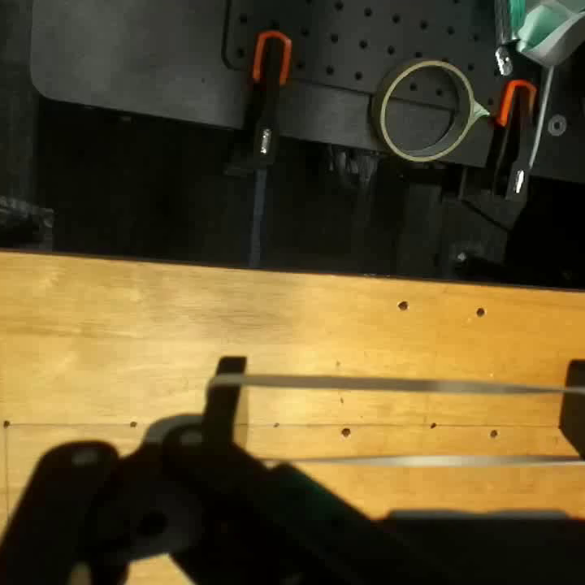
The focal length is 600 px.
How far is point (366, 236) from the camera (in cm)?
134.0
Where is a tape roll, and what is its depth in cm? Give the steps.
Pixel: (467, 112)
Opposite edges: (386, 146), (461, 71)
Apparent size = sqrt((461 - 386)^2 + (146 - 71)^2) = 106 px
Actual size: about 9.1 cm
Distance from the camera = focal length * actual size / apparent size = 600 * 9.1 / 106 = 51.5 cm
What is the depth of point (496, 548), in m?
0.089
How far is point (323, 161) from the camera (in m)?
1.277
